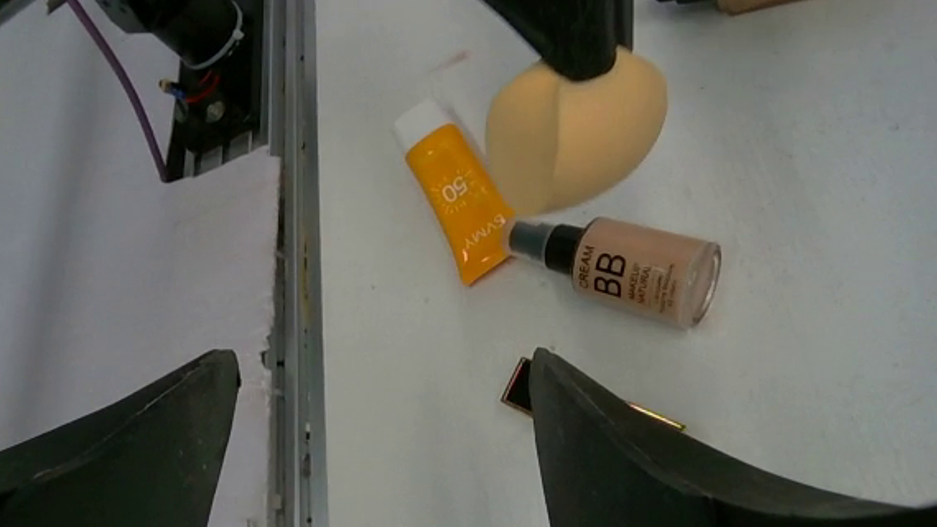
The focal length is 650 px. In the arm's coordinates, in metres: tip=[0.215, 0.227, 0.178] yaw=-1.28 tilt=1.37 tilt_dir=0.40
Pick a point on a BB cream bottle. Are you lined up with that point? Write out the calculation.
BB cream bottle: at (657, 274)
Where the gripper would land if it went straight down: (570, 483)
Gap right in the picture ≈ 0.053 m
Gap up in the picture ≈ 0.072 m
Picture right, in the arm's axes = (cos(yaw), sin(yaw)) = (cos(-1.28), sin(-1.28)) = (0.287, -0.958)
Picture up, in the arm's axes = (-sin(yaw), cos(yaw)) = (0.958, 0.287)
Move = gap right × picture right + gap up × picture up = 0.053 × (0.287, -0.958) + 0.072 × (0.958, 0.287) = (0.084, -0.030) m
New position = tip + move = (0.215, 0.227) + (0.084, -0.030) = (0.299, 0.197) m
Distance to move = √(0.084² + (-0.030)²) = 0.089 m
Lined up (within 0.02 m)? 0.089 ≥ 0.02, so no
